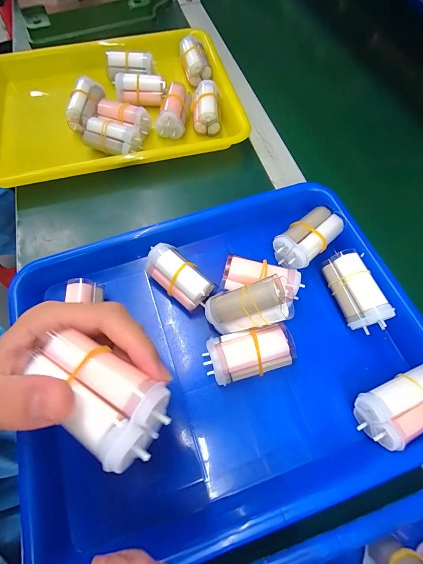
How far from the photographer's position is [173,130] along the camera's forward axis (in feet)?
1.09

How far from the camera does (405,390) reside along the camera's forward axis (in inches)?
8.62

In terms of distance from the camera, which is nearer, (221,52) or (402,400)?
(402,400)

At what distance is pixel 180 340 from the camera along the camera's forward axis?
24.9 cm

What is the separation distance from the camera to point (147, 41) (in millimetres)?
397

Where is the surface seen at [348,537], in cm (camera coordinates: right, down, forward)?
(8.4, 16.0, 18.9)

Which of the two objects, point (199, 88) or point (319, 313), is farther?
point (199, 88)

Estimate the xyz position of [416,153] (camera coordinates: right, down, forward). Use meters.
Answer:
(0.389, -0.248, 0.548)

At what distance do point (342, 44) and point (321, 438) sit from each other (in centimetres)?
84.0

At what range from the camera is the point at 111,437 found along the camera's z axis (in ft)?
0.35

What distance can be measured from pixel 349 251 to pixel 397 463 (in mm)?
161

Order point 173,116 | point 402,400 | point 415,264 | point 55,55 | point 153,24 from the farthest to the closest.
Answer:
point 415,264, point 153,24, point 55,55, point 173,116, point 402,400

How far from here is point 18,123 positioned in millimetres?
418

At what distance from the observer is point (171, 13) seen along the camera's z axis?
46.6 centimetres

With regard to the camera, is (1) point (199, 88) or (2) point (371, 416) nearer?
(2) point (371, 416)

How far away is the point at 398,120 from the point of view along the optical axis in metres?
0.56

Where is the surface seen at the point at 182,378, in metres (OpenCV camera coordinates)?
(-0.027, 0.083, 0.239)

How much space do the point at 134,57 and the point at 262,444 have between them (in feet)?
1.57

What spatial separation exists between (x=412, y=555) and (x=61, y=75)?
2.104 feet

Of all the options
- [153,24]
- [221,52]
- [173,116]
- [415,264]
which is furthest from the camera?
[415,264]

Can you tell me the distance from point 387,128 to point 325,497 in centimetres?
65.9

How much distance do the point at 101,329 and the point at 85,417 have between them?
0.04m

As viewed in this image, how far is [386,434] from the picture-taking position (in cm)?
21.0
